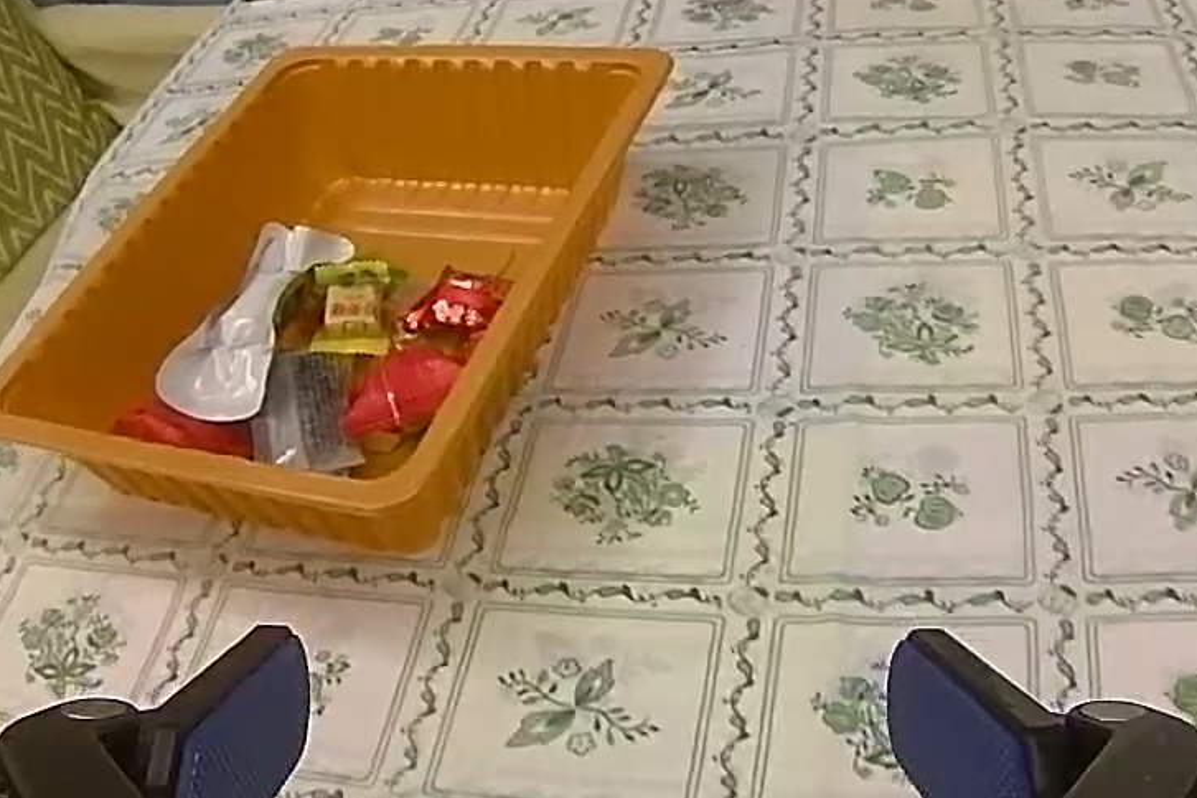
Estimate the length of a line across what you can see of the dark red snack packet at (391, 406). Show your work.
True size: about 4.0 cm
Edges: (370, 439), (431, 347)
Size in the image = sqrt((431 - 370)^2 + (439 - 347)^2) = 110 px
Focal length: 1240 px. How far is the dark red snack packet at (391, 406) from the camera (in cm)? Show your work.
Depth = focal length * true size / size in the image = 1240 * 4.0 / 110 = 45.1 cm
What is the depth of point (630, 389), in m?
0.479
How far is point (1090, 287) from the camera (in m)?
0.468
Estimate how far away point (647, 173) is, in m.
0.580
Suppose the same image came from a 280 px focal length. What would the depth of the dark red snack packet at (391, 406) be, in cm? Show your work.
Depth = focal length * true size / size in the image = 280 * 4.0 / 110 = 10.2 cm
